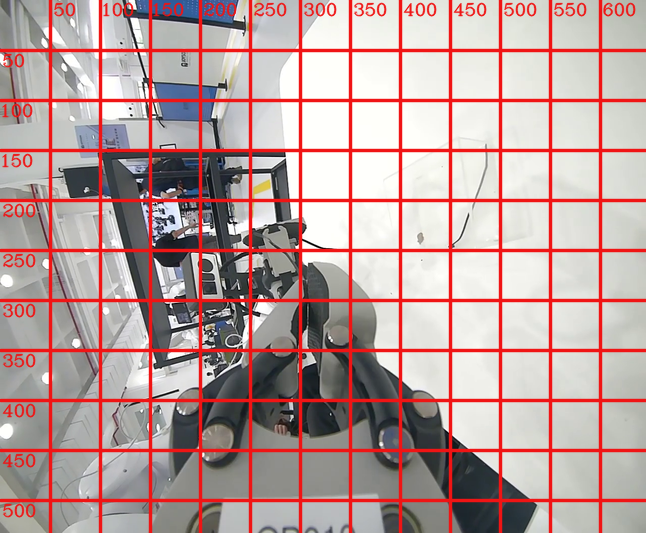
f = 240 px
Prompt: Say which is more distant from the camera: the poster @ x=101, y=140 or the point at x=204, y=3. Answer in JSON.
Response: {"estimate": "poster @ x=101, y=140"}

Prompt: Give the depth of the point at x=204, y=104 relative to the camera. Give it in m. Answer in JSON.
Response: {"estimate_m": 3.56}

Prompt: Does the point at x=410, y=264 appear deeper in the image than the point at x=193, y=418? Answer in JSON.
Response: {"estimate": true}

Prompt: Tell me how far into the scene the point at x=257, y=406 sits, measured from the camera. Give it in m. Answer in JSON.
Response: {"estimate_m": 0.07}

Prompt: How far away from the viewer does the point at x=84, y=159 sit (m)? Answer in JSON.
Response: {"estimate_m": 3.28}

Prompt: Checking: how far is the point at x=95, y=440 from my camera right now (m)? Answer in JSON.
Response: {"estimate_m": 2.95}

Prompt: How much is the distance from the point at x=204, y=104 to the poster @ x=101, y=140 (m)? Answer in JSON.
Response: {"estimate_m": 1.57}

